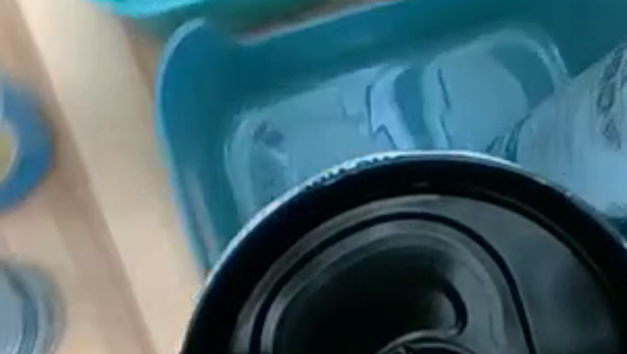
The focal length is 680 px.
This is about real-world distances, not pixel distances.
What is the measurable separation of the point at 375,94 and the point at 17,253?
188mm

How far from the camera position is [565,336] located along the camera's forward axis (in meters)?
0.07

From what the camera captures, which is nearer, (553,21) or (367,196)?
(367,196)

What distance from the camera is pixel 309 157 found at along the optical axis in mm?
331

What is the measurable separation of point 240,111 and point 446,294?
262 millimetres

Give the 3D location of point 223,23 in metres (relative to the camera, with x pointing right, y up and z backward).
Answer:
(-0.038, 0.065, -0.299)

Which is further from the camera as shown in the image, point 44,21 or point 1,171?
point 44,21

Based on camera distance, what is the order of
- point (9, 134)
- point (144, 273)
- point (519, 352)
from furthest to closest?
1. point (144, 273)
2. point (9, 134)
3. point (519, 352)

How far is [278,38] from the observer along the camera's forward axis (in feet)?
0.95

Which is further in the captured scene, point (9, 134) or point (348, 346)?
point (9, 134)

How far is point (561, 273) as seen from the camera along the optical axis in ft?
0.25

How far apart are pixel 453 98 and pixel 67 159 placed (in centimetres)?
19.0

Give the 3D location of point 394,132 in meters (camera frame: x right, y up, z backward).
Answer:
(0.040, 0.021, -0.335)

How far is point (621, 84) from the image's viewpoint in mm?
188

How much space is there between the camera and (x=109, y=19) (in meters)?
0.34

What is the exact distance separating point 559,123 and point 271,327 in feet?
0.61

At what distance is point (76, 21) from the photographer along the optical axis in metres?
0.34

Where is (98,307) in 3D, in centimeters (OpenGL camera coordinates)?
(-10.2, -6.2, -32.0)

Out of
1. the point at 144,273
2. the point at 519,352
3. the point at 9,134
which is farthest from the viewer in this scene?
the point at 144,273

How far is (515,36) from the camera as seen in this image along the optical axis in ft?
1.12

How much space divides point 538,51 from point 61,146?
0.24m

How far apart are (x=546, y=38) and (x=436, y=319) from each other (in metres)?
0.29

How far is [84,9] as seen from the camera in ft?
1.13
